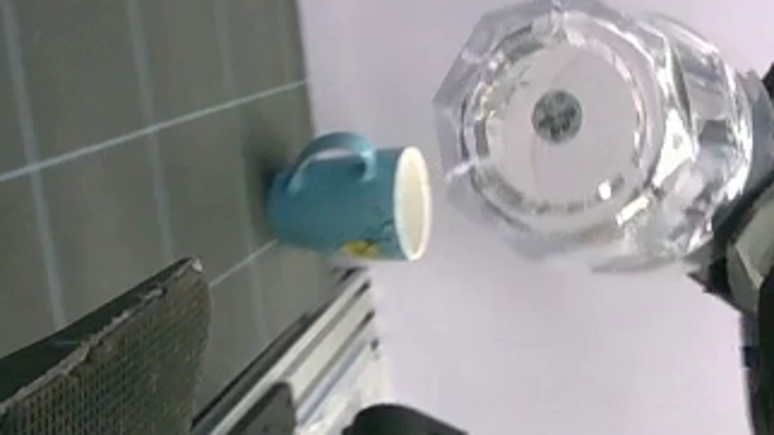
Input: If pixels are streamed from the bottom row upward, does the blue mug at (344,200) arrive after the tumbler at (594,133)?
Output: No
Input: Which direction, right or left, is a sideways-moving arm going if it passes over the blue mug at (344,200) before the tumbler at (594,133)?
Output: Right
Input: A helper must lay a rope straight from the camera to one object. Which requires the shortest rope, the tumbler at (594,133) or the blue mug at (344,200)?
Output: The tumbler
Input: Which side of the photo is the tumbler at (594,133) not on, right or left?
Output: Left
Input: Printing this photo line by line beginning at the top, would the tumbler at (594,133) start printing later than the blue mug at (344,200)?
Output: No
